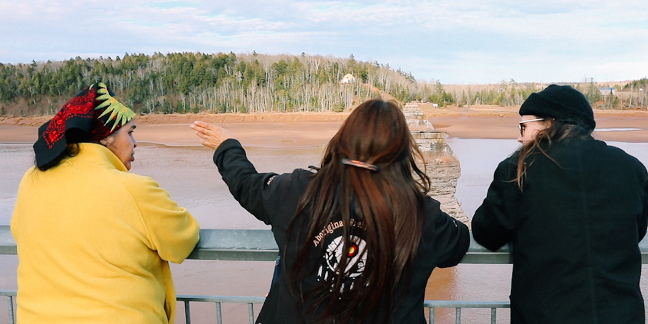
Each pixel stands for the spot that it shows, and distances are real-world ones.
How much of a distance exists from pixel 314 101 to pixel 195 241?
67191mm

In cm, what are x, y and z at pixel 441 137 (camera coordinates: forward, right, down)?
(1583, 328, -68)

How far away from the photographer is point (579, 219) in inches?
68.5

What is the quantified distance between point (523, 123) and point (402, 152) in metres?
0.62

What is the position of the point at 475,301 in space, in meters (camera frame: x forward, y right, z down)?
(2.22, 0.59, 0.55)

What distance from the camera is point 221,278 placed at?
10.0 metres

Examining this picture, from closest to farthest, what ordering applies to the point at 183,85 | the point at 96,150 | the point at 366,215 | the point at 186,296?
the point at 366,215
the point at 96,150
the point at 186,296
the point at 183,85

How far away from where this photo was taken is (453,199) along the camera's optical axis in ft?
48.0

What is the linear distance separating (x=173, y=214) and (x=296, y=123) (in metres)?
54.4

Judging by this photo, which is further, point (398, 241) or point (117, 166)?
point (117, 166)

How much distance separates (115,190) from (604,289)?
61.3 inches

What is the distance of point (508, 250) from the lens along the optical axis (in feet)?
6.60

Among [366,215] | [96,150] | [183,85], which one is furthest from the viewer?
[183,85]

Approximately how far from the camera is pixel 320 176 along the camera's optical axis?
67.5 inches

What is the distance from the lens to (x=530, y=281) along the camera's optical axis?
1858mm

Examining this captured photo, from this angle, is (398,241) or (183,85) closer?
(398,241)

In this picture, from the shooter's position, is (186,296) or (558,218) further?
(186,296)

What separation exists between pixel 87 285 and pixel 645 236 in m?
1.91

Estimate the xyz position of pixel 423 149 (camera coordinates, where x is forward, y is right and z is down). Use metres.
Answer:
(15.74, 2.76, -0.36)

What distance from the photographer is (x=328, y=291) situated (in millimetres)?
1726

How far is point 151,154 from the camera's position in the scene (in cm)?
3483

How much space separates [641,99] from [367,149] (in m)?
77.4

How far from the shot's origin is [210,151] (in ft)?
119
